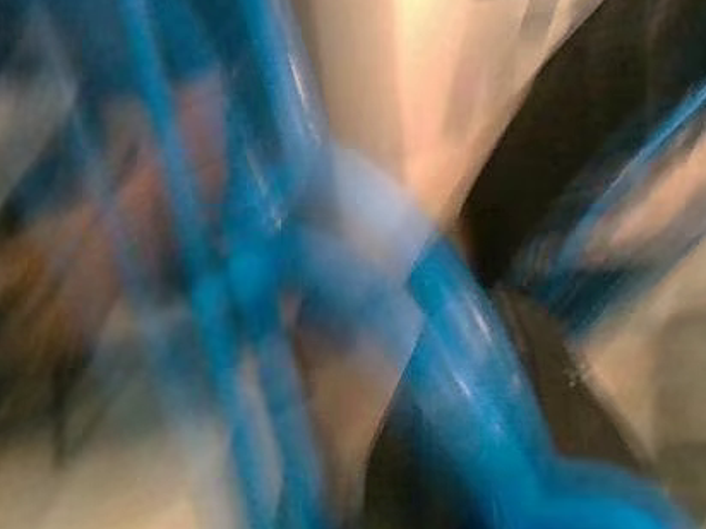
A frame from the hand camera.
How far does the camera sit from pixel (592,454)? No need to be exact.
6cm

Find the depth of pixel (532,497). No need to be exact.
6cm

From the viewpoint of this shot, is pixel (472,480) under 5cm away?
no

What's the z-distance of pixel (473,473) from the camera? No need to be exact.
6cm

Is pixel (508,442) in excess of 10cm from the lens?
no

